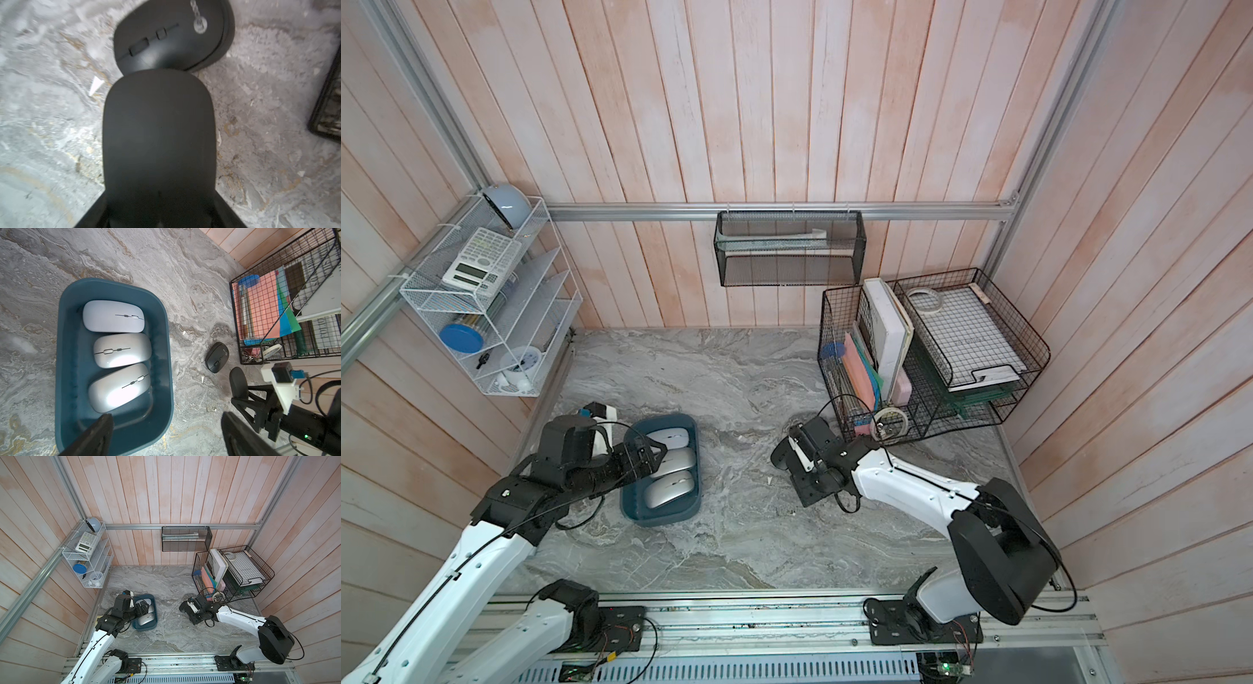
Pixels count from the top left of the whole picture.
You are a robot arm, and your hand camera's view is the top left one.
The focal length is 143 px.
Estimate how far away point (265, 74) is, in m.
0.127
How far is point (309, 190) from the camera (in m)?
0.132
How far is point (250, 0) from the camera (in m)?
0.123
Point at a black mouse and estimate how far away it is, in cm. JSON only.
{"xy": [172, 29], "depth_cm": 10.0}
